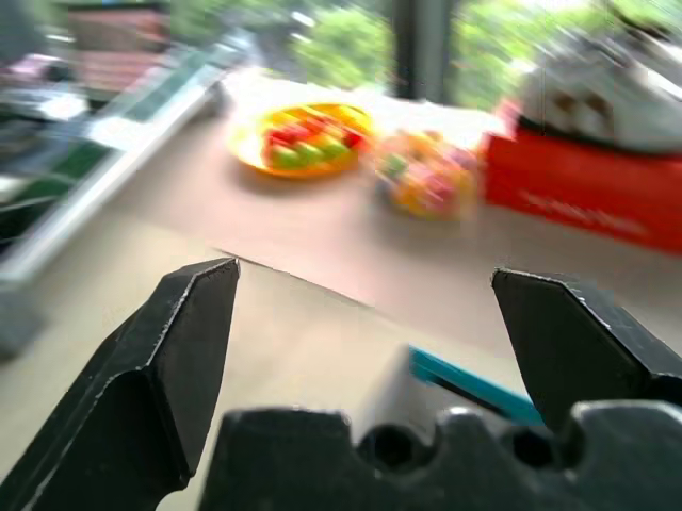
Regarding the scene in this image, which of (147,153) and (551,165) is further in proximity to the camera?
(147,153)

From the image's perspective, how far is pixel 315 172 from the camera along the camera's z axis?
51.5cm

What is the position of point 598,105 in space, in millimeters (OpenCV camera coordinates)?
(224, -126, 352)

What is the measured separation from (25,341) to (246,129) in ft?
1.220

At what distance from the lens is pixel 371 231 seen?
43.7cm

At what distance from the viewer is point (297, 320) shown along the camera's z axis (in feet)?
1.196

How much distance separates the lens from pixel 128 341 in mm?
63

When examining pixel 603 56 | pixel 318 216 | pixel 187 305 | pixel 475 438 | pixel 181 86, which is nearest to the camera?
pixel 475 438

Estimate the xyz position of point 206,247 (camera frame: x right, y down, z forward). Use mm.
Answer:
(-138, -7, 448)

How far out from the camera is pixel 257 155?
55.3 centimetres

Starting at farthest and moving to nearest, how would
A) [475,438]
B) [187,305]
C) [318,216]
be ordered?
[318,216], [187,305], [475,438]

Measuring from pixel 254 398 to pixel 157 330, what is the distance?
0.878 ft

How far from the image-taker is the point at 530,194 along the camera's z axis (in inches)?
16.29

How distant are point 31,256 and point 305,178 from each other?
29.6cm

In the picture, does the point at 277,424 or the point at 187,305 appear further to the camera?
the point at 187,305

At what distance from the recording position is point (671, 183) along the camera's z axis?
1.120ft

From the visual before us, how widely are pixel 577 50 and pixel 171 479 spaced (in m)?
0.435

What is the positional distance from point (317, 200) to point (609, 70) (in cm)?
30.1

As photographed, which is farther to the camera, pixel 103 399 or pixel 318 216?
pixel 318 216

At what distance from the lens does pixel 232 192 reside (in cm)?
51.8

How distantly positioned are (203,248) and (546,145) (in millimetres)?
354

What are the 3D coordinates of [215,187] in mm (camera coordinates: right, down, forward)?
(-151, -84, 529)

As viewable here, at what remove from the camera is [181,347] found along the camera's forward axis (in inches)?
2.66
